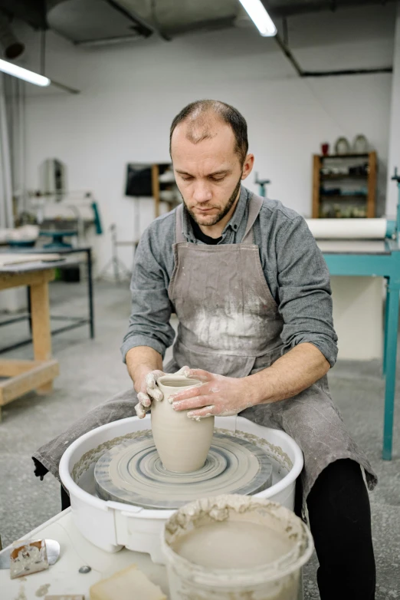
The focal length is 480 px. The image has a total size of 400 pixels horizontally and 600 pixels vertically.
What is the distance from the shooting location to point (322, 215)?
19.6 ft

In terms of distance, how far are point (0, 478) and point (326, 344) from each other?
135 cm

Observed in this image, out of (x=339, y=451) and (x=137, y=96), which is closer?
(x=339, y=451)

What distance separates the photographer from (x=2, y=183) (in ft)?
17.4

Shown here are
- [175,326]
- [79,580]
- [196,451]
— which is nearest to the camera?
[79,580]

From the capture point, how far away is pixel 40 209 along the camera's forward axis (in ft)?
21.8

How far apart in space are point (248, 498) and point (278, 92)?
635 centimetres

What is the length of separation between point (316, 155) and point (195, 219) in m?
4.99

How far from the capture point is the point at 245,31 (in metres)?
6.24

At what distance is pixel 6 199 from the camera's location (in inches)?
211

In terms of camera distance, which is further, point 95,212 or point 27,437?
point 95,212

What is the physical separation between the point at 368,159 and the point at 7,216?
426 cm

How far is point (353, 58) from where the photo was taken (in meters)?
5.83

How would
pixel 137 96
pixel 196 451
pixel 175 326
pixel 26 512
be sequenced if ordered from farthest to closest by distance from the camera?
1. pixel 137 96
2. pixel 175 326
3. pixel 26 512
4. pixel 196 451

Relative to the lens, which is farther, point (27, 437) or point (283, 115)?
point (283, 115)

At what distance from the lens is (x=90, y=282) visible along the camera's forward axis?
384 cm

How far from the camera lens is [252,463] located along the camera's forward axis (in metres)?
0.96

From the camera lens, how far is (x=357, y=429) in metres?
2.13

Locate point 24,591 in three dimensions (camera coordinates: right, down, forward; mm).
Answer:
(-270, 447, 733)

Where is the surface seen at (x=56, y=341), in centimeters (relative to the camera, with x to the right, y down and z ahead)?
(-111, 32, 369)

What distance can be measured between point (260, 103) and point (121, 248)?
2858 millimetres

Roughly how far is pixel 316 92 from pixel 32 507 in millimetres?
5927

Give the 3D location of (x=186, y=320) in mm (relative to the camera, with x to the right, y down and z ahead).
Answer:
(-36, 55, 1296)
